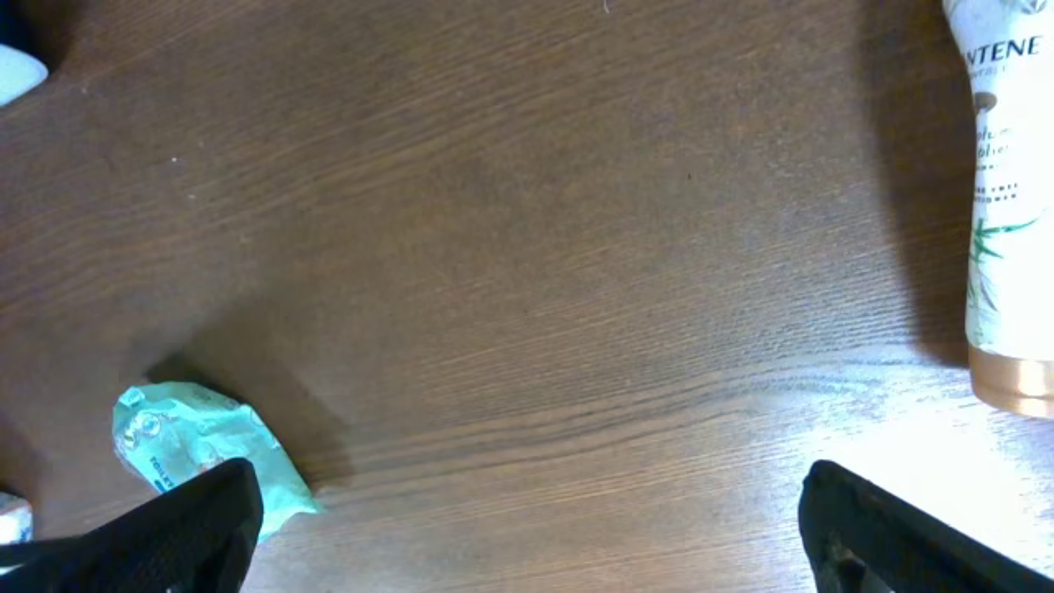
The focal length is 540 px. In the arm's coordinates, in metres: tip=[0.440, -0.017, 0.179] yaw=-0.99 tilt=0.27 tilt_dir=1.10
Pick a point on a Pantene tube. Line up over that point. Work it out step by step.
Pantene tube: pixel (1000, 27)
Going straight down, the gripper lands at: (573, 295)
Gap right in the image ≈ 0.151 m
Gap up in the image ≈ 0.110 m
Image right, in the arm's axes = (cos(yaw), sin(yaw)) = (cos(-0.99), sin(-0.99)) = (0.549, -0.836)
Image up, in the arm's axes = (-sin(yaw), cos(yaw)) = (0.836, 0.549)
Move = gap right * image right + gap up * image up = 0.151 * (0.549, -0.836) + 0.110 * (0.836, 0.549) = (0.175, -0.066) m
Goal = tip + move = (0.440, -0.017) + (0.175, -0.066) = (0.615, -0.083) m
Length of the move = sqrt(0.175^2 + (-0.066)^2) = 0.187 m
Lined up already (within 0.02 m)? 0.187 >= 0.02, so no
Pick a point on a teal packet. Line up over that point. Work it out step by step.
Teal packet: pixel (185, 427)
Going straight down, the gripper lands at: (573, 295)
Gap right in the image ≈ -0.205 m
Gap up in the image ≈ -0.072 m
Image right, in the arm's axes = (cos(yaw), sin(yaw)) = (cos(-0.99), sin(-0.99)) = (0.549, -0.836)
Image up, in the arm's axes = (-sin(yaw), cos(yaw)) = (0.836, 0.549)
Move = gap right * image right + gap up * image up = -0.205 * (0.549, -0.836) + (-0.072) * (0.836, 0.549) = (-0.173, 0.132) m
Goal = tip + move = (0.440, -0.017) + (-0.173, 0.132) = (0.267, 0.115) m
Length of the move = sqrt((-0.173)^2 + 0.132^2) = 0.218 m
Lined up already (within 0.02 m)? 0.218 >= 0.02, so no
